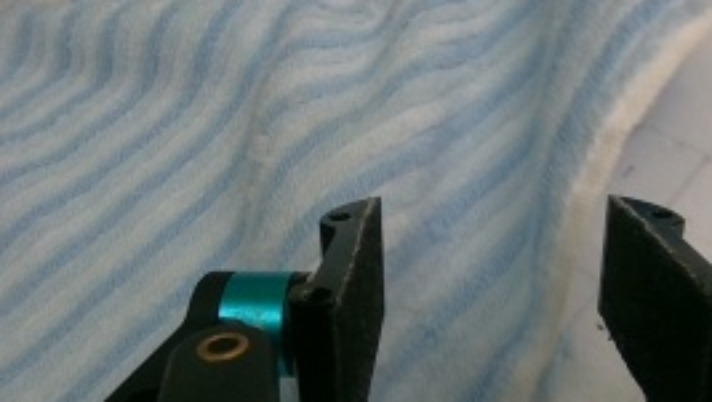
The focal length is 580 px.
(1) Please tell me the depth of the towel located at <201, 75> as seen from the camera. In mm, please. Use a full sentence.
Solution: The towel located at <201, 75> lies at roughly 206 millimeters from the camera.
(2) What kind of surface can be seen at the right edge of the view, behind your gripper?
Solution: It is a pale, whitish surface with thin lines across it, like tiles.
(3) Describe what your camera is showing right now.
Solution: A rumpled blue and white striped cloth lies over a pale surface, with the two black jaws of my gripper open in front of it.
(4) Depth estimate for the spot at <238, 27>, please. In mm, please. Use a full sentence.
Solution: The camera's distance to the spot at <238, 27> comes out to 218 millimeters.
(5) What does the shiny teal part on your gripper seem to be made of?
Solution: It seems to be made of coloured metal.
